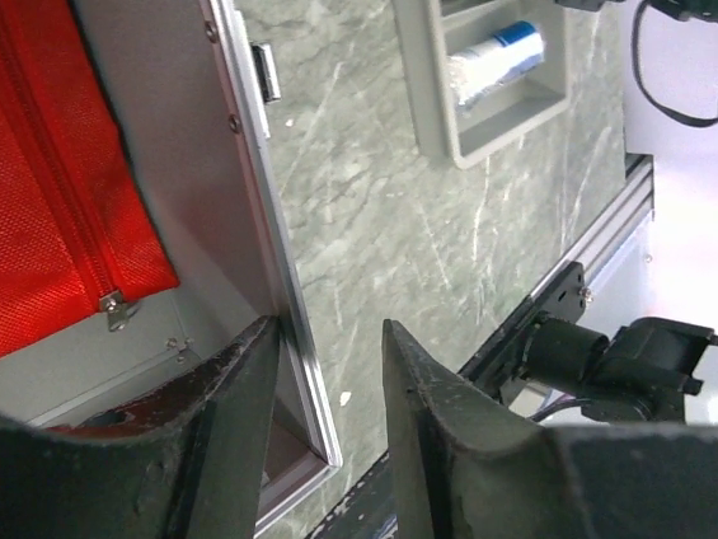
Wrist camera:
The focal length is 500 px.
Side offset from my fingertips to the blue-and-white roll @ [486, 66]? Tell me briefly. -> Should be 8.1 cm to the right.
How deep is the shallow grey divided tray @ [441, 23] relative to the fingertips, in the gripper's pointing direction? Tell me briefly. -> Something like 20.8 cm.
Quick one: is the shallow grey divided tray @ [441, 23] leftward of the tool tip? Write 1 for yes and 0 for no. -> 0
how far forward must the claw go to be level with the blue-and-white roll @ [486, 66]
Tell me briefly. -> The blue-and-white roll @ [486, 66]: 21.6 cm.
